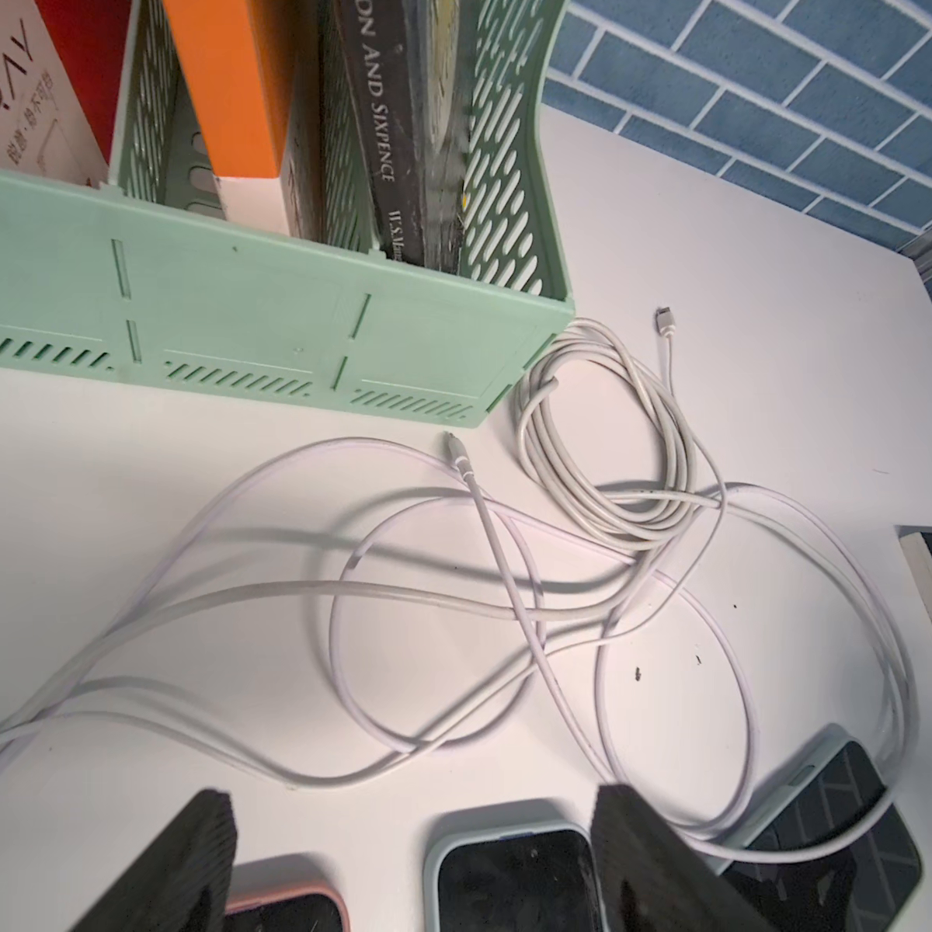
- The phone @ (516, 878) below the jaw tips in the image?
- Yes.
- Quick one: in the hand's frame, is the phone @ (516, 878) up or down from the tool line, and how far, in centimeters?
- It's 12.7 cm down.
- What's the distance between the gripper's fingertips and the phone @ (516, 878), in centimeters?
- I estimate 14.4 cm.
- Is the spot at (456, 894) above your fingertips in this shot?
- No.
